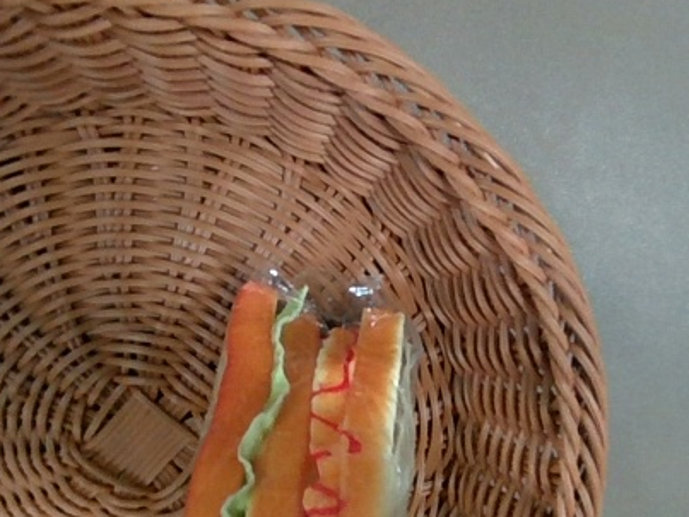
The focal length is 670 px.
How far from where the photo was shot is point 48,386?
0.719 feet

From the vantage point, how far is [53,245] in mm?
211

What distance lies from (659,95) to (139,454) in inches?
8.63

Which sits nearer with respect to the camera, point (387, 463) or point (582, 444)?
point (387, 463)

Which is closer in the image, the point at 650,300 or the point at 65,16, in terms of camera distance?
the point at 65,16

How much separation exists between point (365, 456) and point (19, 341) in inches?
4.98

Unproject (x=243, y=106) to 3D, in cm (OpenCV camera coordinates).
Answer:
(-2.9, -4.4, 19.7)

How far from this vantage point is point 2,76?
187 mm

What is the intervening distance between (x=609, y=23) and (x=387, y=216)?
0.103 metres

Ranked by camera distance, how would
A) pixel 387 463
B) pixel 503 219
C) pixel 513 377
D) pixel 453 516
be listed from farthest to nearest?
pixel 453 516 → pixel 513 377 → pixel 503 219 → pixel 387 463

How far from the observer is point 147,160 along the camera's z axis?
20.8cm

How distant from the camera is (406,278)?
0.224 m

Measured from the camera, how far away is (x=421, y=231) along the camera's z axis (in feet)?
0.679

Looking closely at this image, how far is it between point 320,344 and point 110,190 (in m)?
0.082

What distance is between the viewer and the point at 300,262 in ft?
0.711

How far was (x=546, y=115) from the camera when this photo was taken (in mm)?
231

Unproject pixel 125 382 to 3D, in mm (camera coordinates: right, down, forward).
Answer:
(-72, 41, 219)
